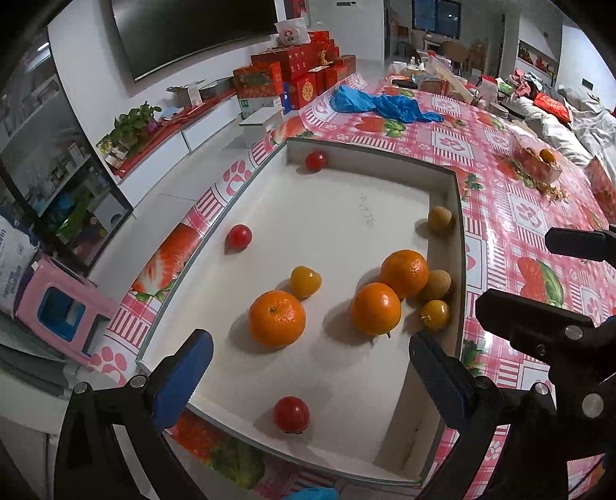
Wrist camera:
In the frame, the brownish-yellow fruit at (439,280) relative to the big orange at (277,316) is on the right.
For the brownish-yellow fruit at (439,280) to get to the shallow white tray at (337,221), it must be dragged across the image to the left.
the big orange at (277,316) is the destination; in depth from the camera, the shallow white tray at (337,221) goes closer
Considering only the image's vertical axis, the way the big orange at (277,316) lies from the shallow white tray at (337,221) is down.
